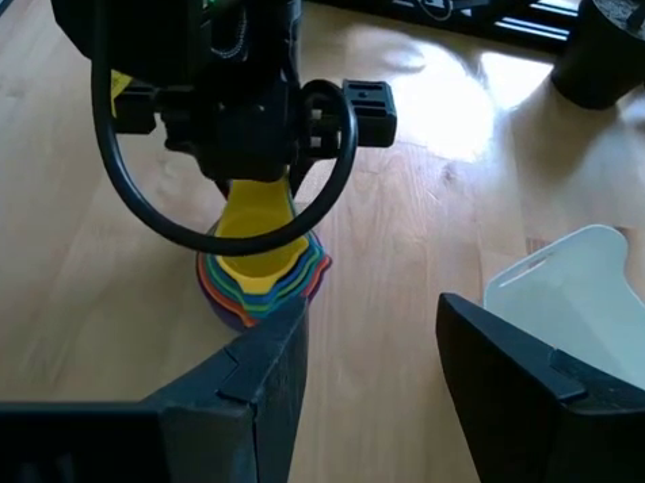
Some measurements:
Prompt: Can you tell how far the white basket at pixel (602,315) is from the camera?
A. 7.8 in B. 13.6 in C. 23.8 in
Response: B

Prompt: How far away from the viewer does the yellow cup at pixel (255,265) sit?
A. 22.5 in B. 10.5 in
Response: B

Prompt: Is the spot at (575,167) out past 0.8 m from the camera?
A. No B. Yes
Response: A

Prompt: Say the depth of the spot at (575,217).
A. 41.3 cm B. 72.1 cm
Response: A

